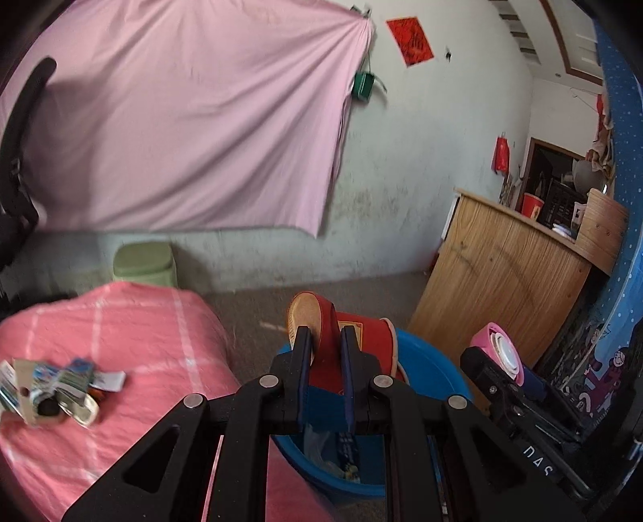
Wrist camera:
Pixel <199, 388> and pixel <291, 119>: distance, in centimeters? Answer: roughly 94.7 cm
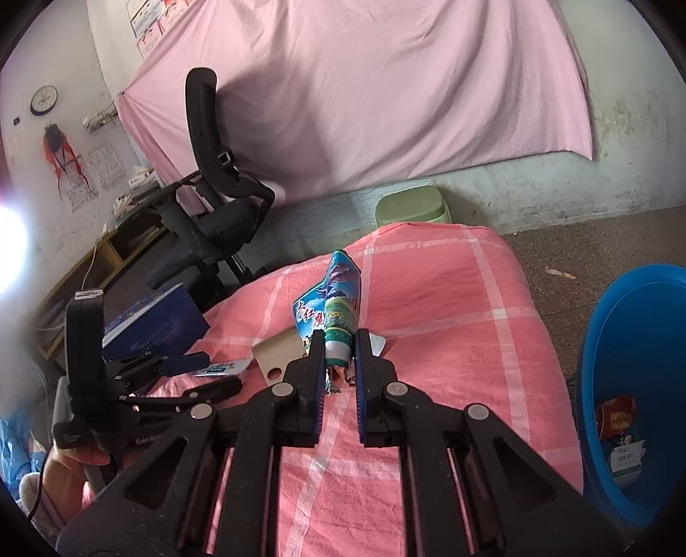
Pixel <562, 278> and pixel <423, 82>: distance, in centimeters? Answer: roughly 77.8 cm
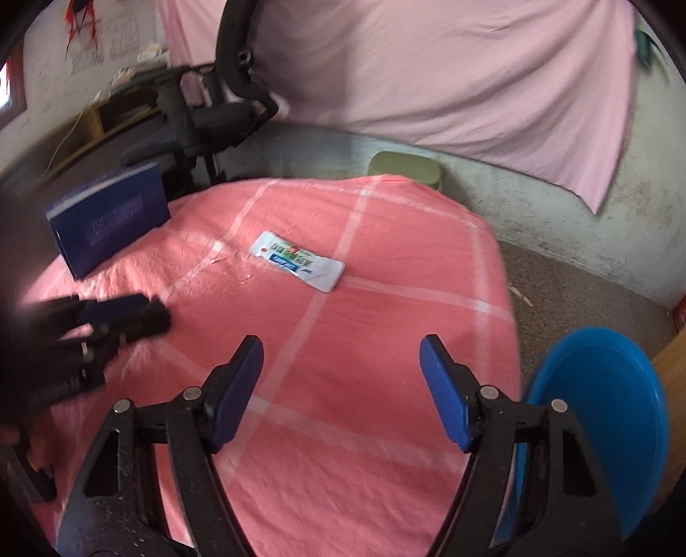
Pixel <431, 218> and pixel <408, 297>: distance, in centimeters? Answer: roughly 9.0 cm
